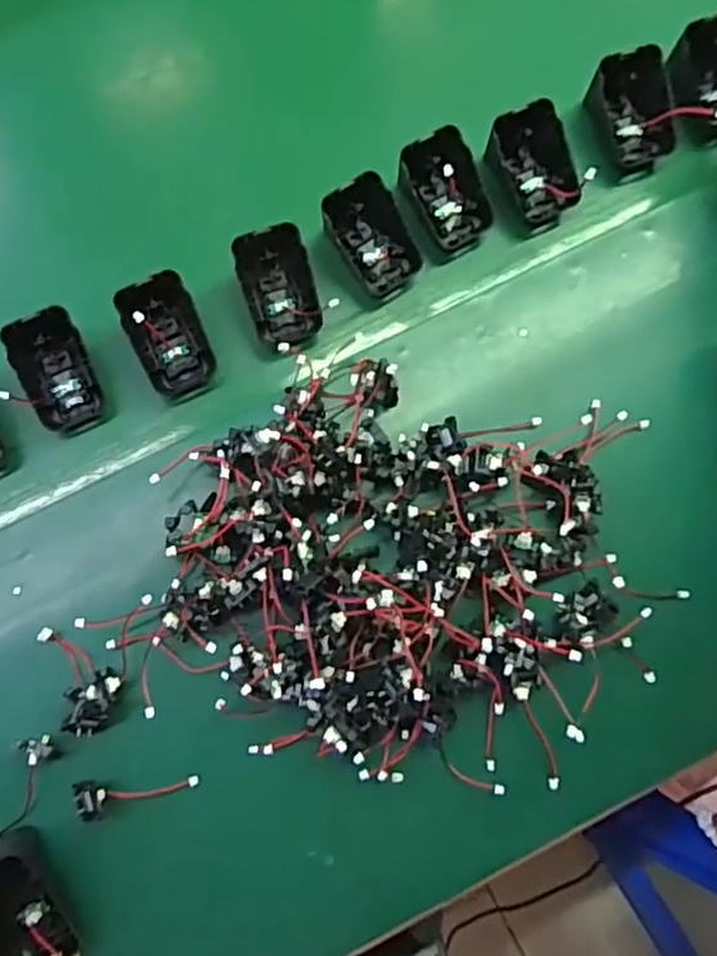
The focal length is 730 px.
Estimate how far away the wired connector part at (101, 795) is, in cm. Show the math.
Endpoints: (73, 799), (200, 783)
True size ≈ 7.1 cm
Size in pixels = √((200 - 73)² + (799 - 783)²) = 128 px
Depth = focal length × true size / size in pixels = 730 × 7.1 / 128 = 40.5 cm
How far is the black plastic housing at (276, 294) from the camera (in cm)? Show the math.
Endpoints: (261, 228), (296, 347)
True size ≈ 7.8 cm
Size in pixels = √((296 - 261)² + (347 - 228)²) = 124 px
Depth = focal length × true size / size in pixels = 730 × 7.8 / 124 = 45.9 cm
